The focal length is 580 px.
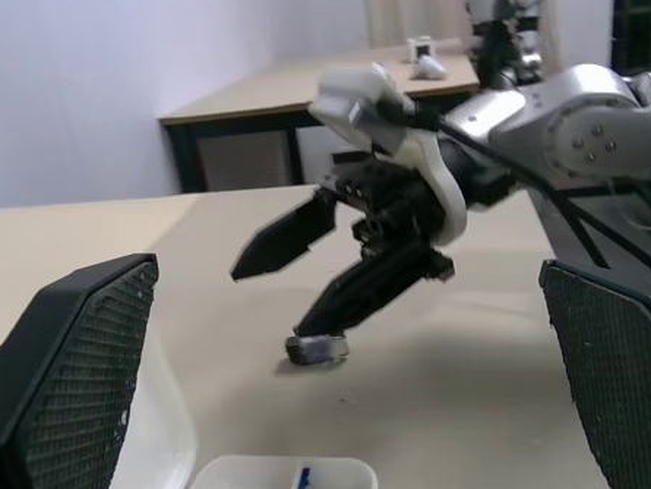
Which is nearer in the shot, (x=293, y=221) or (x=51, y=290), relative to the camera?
(x=51, y=290)

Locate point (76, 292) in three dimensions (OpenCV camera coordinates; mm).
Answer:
(-33, 6, 75)

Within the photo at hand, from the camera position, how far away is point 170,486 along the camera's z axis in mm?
277

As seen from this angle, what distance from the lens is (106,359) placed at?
0.078m

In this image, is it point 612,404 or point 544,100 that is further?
point 544,100

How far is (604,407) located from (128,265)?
74 millimetres

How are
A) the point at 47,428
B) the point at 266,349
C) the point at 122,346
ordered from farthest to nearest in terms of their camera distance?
1. the point at 266,349
2. the point at 122,346
3. the point at 47,428

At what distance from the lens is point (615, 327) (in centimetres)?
8.0

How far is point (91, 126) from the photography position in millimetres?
978

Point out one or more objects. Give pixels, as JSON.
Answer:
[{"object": "stub", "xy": [316, 347]}]

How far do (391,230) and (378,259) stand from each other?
0.67 inches

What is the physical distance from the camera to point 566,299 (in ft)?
0.318

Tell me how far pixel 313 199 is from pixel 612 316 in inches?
10.76

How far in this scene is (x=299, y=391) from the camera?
1.142ft

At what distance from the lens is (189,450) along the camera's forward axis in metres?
0.306

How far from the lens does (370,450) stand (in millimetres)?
295

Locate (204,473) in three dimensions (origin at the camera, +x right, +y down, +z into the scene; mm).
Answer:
(-61, 116, 290)

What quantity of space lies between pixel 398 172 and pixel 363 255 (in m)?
0.052
